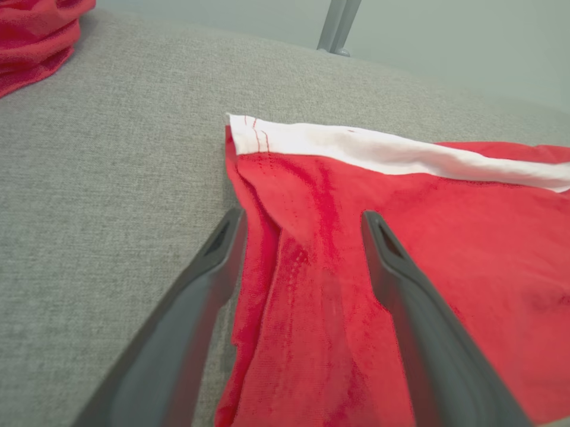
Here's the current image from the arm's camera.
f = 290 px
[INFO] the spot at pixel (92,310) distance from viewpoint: 108 millimetres
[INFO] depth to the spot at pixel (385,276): 80 millimetres
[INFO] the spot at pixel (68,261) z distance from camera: 115 millimetres
